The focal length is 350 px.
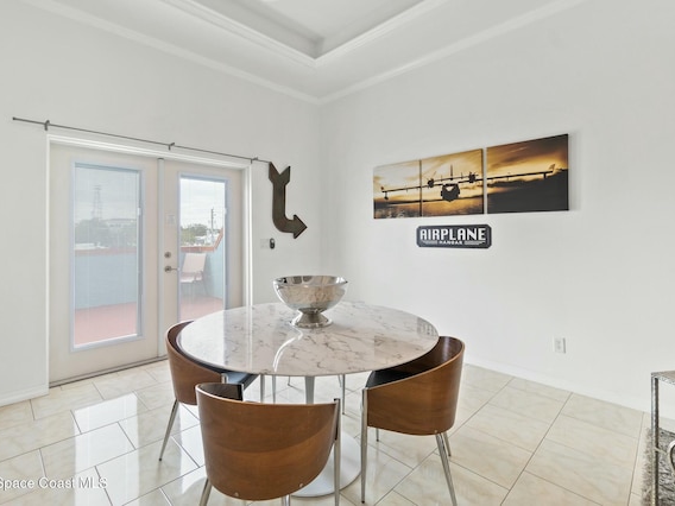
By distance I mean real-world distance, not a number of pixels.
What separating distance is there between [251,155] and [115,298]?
2015 mm

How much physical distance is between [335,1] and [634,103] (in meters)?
2.44

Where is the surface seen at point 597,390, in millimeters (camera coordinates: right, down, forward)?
(1952, 1034, 2697)

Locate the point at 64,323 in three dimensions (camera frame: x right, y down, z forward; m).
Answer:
(-2.28, 0.59, 2.86)

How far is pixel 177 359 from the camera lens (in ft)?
5.55

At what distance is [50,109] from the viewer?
2635mm

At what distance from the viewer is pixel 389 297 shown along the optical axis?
3.96 m

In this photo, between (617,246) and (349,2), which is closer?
(617,246)

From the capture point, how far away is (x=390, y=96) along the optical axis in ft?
12.7

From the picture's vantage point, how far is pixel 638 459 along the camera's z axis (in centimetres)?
196

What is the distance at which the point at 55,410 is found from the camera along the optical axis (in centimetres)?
241

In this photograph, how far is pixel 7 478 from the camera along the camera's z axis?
173cm

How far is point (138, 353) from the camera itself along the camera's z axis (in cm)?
326

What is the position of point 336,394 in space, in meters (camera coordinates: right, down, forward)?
(-0.01, 1.12, 2.76)

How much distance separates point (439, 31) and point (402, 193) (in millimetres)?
1479

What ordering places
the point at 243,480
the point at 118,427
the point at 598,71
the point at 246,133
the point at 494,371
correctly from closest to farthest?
the point at 243,480 → the point at 118,427 → the point at 598,71 → the point at 494,371 → the point at 246,133

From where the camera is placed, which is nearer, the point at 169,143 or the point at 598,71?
the point at 598,71

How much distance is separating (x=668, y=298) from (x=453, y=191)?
5.64 feet

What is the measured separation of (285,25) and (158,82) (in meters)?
1.33

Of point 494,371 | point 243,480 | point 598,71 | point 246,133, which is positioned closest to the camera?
point 243,480

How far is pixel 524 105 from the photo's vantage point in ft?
9.74

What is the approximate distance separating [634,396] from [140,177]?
14.3 ft

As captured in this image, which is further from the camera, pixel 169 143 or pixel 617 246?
pixel 169 143
